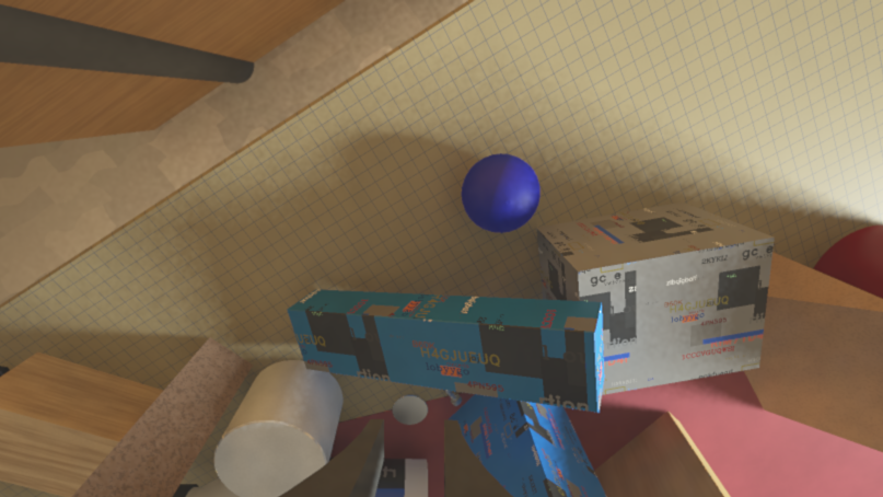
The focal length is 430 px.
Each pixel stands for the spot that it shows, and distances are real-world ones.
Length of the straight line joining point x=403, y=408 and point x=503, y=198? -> Roughly 173 millimetres.
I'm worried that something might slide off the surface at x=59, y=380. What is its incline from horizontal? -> Roughly 90°.
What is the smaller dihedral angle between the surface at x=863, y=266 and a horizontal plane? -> Roughly 88°.
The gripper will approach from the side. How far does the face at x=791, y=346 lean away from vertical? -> Roughly 26°.
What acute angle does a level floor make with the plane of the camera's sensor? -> Roughly 19°.
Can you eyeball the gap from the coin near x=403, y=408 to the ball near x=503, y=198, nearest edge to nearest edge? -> Roughly 134 millimetres.
